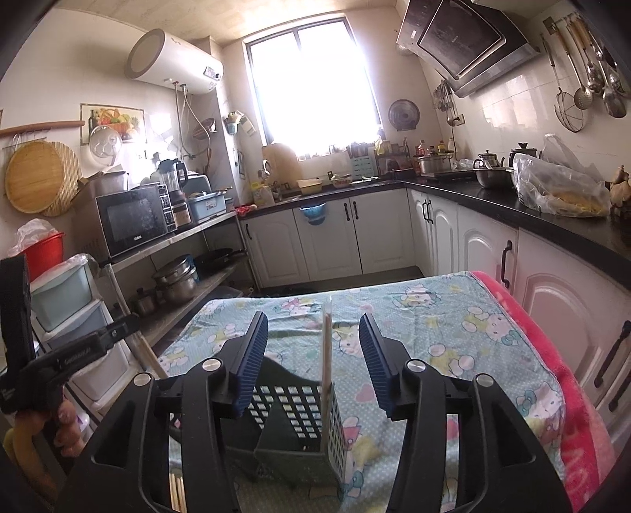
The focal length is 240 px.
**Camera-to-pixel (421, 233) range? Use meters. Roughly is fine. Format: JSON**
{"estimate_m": 1.4}

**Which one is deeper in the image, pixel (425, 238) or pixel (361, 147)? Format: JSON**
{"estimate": "pixel (361, 147)"}

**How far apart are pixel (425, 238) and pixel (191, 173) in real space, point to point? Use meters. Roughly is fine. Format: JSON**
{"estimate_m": 1.7}

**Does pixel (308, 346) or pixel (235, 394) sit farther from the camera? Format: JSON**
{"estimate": "pixel (308, 346)"}

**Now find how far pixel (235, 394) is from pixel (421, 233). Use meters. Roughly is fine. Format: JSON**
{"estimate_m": 1.5}

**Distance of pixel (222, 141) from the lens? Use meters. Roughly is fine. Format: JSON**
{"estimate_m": 1.9}

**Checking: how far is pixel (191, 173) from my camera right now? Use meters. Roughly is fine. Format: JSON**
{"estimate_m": 1.6}

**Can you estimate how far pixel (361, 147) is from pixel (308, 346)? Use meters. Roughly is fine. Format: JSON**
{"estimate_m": 2.0}

